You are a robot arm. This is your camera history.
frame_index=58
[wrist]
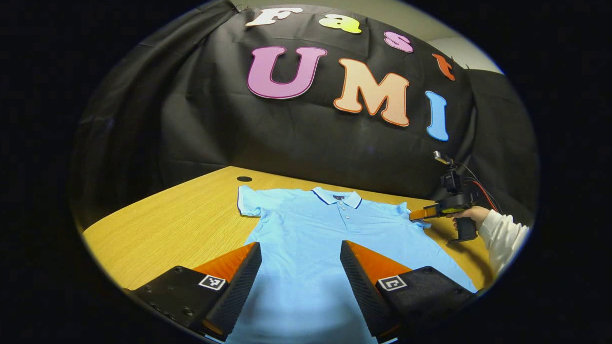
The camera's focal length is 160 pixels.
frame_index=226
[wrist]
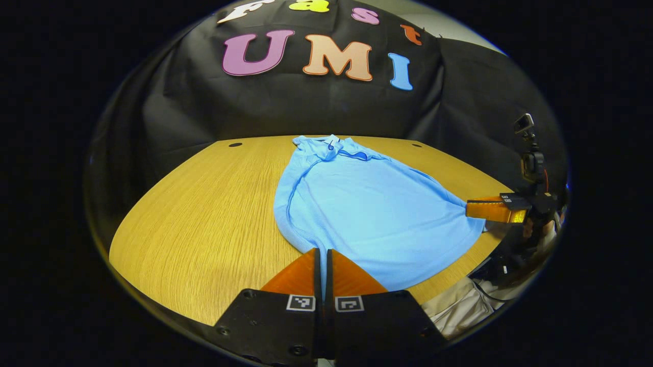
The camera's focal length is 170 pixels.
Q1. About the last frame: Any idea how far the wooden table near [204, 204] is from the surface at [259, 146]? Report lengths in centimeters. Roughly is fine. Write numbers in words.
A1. Thirty-six centimetres

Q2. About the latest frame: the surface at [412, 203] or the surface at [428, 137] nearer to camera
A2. The surface at [412, 203]

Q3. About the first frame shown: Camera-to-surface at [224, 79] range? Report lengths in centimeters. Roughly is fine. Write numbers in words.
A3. Fifty-two centimetres

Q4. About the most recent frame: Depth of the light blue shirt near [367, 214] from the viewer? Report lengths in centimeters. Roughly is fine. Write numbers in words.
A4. Twenty-two centimetres

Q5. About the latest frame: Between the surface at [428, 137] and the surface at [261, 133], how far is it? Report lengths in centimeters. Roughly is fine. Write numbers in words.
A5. Ninety-seven centimetres

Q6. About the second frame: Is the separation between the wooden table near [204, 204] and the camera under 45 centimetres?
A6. Yes

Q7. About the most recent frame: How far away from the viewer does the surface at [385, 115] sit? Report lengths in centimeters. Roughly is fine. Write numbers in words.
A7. Seventy-three centimetres

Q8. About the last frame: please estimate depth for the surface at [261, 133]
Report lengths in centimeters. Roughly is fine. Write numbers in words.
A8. Sixty-four centimetres

